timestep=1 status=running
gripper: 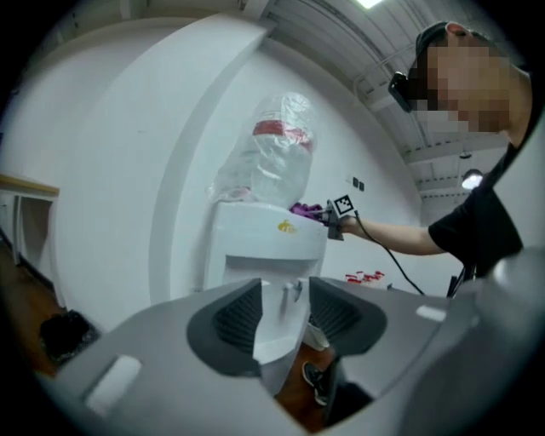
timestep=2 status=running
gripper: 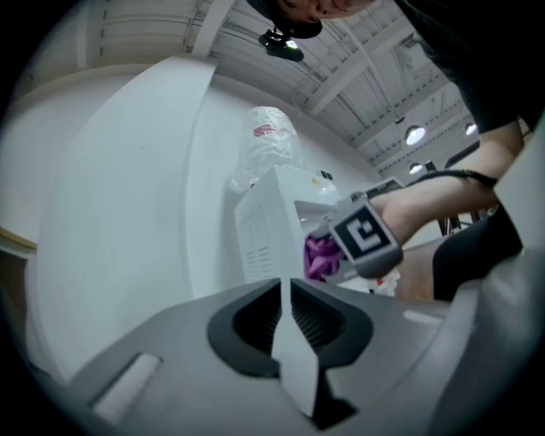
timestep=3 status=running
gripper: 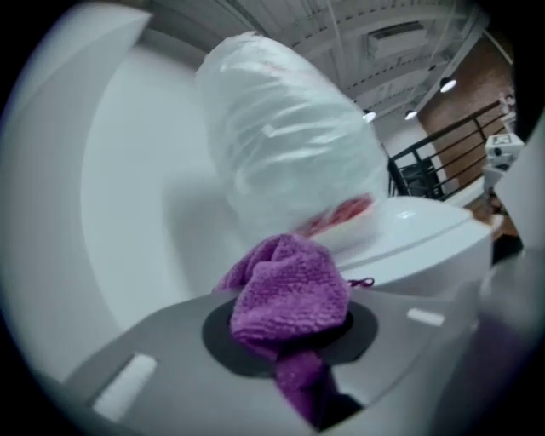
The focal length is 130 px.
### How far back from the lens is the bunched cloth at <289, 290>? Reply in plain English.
Roughly 6 cm from the viewpoint.

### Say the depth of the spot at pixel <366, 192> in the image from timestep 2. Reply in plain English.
16 cm.

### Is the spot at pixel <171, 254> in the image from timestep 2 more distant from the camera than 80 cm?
No

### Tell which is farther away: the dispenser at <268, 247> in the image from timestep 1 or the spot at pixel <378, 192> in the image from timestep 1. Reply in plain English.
The spot at pixel <378, 192> in the image from timestep 1, I'd say.

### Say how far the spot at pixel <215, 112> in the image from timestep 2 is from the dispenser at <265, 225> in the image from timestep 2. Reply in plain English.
Just about 112 cm.

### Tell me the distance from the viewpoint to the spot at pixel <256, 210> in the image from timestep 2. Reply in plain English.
Around 33 cm.

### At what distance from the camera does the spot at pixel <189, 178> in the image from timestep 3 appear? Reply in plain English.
I'd estimate 29 cm.

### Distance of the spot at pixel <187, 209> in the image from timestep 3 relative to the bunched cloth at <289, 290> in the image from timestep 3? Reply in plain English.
Somewhere around 30 cm.

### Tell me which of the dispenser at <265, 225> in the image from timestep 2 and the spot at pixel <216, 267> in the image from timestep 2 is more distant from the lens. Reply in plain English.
The spot at pixel <216, 267> in the image from timestep 2 is deeper.

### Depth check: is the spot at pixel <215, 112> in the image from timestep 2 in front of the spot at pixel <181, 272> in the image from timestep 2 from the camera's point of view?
No

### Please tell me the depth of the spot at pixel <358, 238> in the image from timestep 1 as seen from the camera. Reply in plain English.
The camera is 109 cm from the spot at pixel <358, 238> in the image from timestep 1.

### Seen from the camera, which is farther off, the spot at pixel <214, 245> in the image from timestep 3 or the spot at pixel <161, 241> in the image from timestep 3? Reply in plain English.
That would be the spot at pixel <214, 245> in the image from timestep 3.

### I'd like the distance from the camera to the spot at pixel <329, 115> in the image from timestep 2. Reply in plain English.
I'd say 208 cm.

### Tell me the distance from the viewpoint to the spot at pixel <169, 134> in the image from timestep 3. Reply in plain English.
About 28 cm.

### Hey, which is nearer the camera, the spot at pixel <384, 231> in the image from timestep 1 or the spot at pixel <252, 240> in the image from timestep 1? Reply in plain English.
The nearer one is the spot at pixel <252, 240> in the image from timestep 1.

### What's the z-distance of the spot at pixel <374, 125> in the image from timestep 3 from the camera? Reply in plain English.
The depth is 359 cm.

